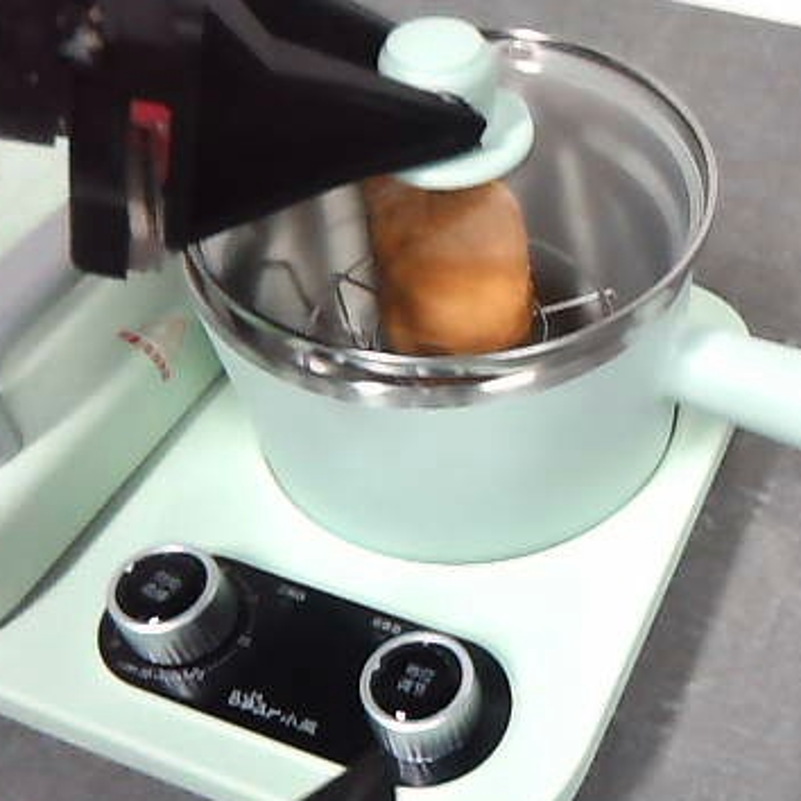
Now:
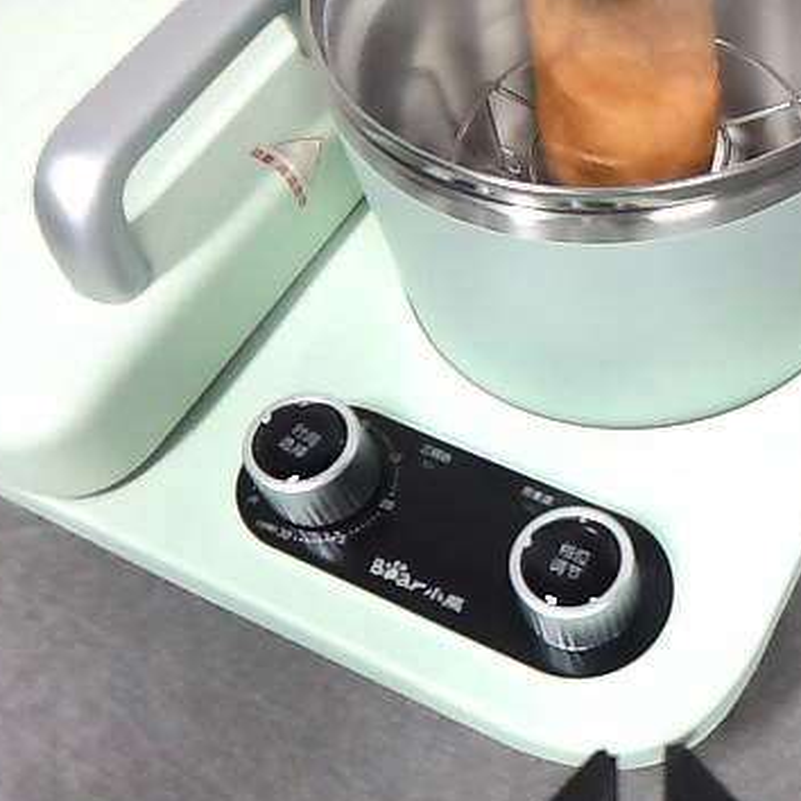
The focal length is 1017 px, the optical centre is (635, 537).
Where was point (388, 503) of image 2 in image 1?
[245, 640]
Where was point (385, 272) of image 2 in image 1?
[243, 435]
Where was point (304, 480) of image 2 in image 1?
[165, 622]
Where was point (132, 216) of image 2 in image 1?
[6, 390]
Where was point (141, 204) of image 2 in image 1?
[14, 380]
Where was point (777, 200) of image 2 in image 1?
[584, 371]
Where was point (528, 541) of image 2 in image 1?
[377, 665]
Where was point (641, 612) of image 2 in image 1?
[482, 723]
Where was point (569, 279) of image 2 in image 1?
[407, 436]
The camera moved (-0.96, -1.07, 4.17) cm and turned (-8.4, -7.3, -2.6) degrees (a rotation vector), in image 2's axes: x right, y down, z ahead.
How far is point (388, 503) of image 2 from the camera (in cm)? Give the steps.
Match in image 1: (245, 640)
Lens distortion: small
With the camera's turn undone = (245, 640) rotated by (8.4, 7.3, 2.6) degrees = (388, 475)
Parallax in y = 475 - 503 = -28 px
Pixels from centre = 475 - 537 = -62 px
Depth = (focal length · move down - pixels from centre · move ahead) / parallax = (1017 · (-1.07) - (-62) · 4.17) / (-28) = (-1088.19 - (-258.54)) / (-28) = -829.65 / (-28) = 29.6 cm
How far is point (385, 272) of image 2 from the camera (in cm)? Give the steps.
Match in image 1: (243, 435)
Lens distortion: small
With the camera's turn undone = (243, 435) rotated by (8.4, 7.3, 2.6) degrees = (386, 273)
Parallax in x = 386 - 385 = 1 px, too small to triangulate
Depth ≈ 33.7 cm
